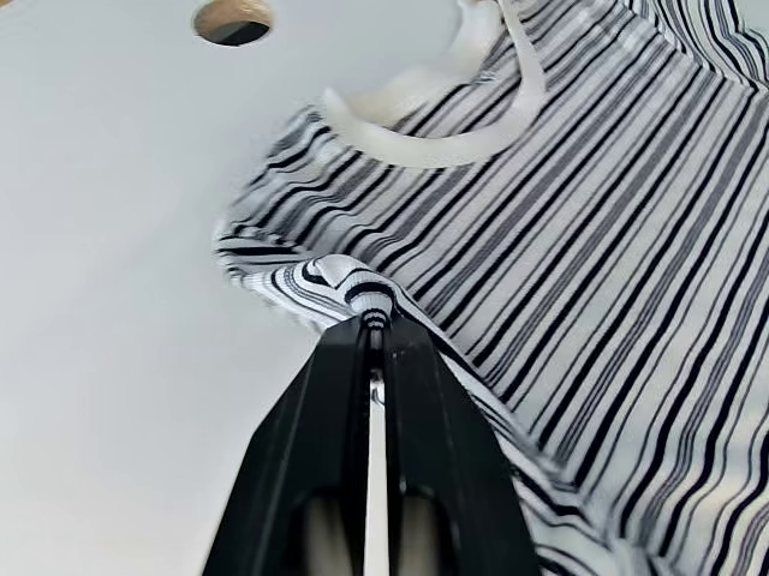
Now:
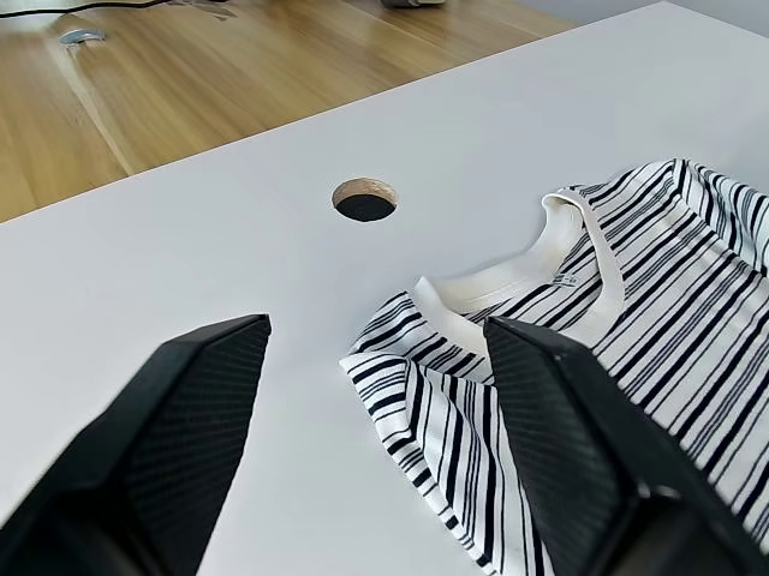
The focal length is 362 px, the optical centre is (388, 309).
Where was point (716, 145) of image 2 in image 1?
out of view
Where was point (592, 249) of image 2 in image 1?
[513, 44]
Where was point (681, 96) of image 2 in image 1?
out of view
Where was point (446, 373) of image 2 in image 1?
[365, 186]
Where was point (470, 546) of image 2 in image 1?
hidden
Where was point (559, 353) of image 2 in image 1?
on the gripper
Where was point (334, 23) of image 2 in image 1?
out of view
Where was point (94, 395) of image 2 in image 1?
out of view
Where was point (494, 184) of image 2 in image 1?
out of view
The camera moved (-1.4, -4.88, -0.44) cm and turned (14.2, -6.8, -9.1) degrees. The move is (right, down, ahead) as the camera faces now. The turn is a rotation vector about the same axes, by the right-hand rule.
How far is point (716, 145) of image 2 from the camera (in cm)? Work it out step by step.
In image 1: out of view, so can't triangulate
Depth ≈ 34.2 cm
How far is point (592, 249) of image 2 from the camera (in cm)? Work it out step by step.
In image 1: (513, 44)
Lens distortion: small
With the camera's turn undone = (513, 44) rotated by (-14.2, 6.8, 9.1) degrees = (575, 176)
Parallax in y = 176 − 249 = -73 px
Pixels from centre = 176 − 309 = -133 px
Depth = (focal length × move down − pixels from centre × move ahead) / parallax = (362 × (-4.88) − (-133) × (-0.44)) / (-73) = (-1766.56 − 58.52) / (-73) = -1825.08 / (-73) = 25.0 cm
